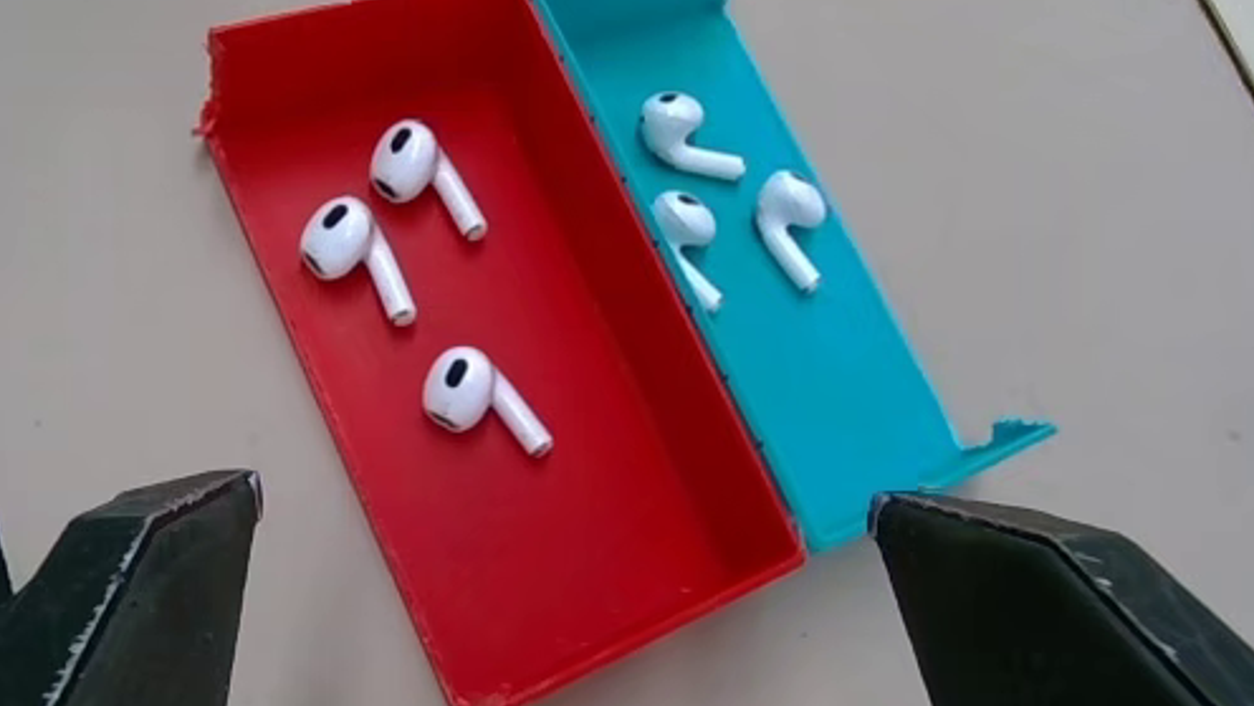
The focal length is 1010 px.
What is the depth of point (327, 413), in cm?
21.6
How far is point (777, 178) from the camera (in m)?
0.256
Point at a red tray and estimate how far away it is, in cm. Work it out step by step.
Location: (539, 570)
Edge pixels: (313, 391), (650, 245)
Apparent span = √((650 - 313)² + (391 - 245)²) = 367 px
True span ≈ 7.9 cm
Depth = focal length · true span / apparent span = 1010 · 7.9 / 367 = 21.7 cm
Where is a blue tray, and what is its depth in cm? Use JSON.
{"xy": [843, 411], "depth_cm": 24.7}
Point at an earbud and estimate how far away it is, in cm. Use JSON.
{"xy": [466, 385], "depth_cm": 21.4}
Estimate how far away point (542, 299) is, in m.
0.236
